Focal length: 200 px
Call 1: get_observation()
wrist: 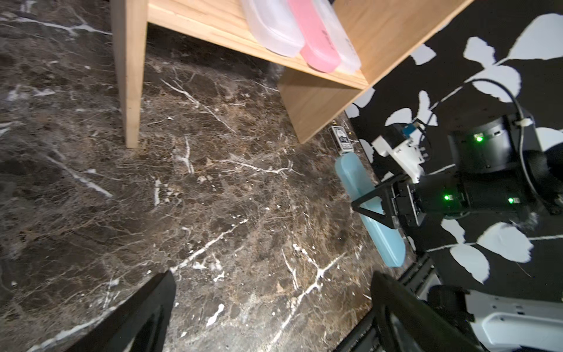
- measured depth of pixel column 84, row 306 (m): 0.213
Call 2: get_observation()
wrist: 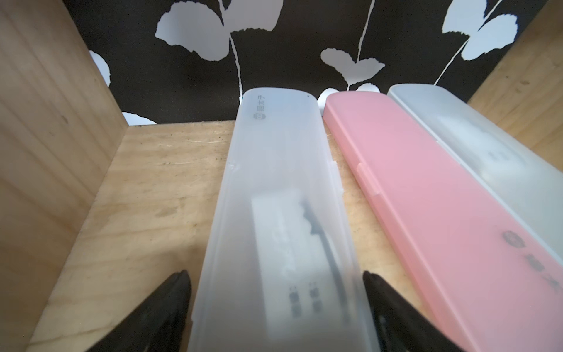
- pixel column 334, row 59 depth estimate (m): 0.319
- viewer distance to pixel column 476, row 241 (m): 0.106
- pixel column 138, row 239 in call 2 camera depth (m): 0.112
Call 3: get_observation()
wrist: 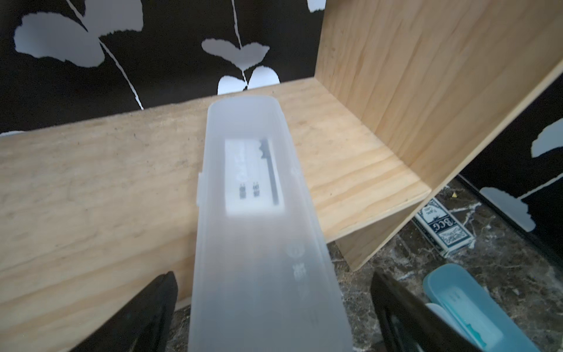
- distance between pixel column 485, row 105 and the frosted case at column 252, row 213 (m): 0.156
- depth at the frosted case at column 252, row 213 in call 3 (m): 0.136
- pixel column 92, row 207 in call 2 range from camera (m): 0.124
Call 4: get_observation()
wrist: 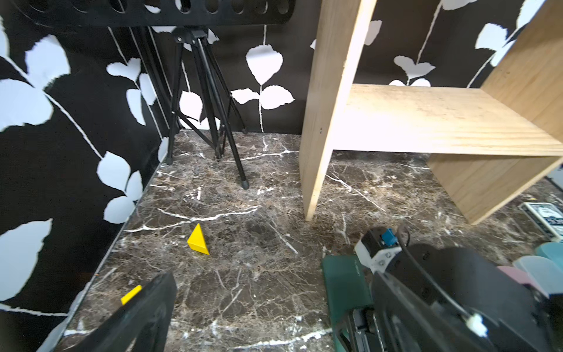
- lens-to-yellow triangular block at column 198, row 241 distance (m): 0.375
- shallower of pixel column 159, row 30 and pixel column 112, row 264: pixel column 112, row 264
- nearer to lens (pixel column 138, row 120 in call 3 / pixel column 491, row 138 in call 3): pixel column 491, row 138 in call 3
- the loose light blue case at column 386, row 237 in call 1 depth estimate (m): 0.346
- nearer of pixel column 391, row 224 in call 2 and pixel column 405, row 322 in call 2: pixel column 405, row 322 in call 2
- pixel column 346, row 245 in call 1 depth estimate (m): 0.474
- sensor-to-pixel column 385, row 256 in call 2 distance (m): 0.117
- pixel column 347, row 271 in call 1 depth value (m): 0.440
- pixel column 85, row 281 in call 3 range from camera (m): 0.115
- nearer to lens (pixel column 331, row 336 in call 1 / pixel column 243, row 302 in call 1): pixel column 243, row 302 in call 1
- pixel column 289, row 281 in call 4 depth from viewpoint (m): 0.358
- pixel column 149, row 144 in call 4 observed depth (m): 0.552
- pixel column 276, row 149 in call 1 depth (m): 0.477
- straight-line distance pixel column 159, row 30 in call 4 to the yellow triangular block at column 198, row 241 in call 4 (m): 0.500
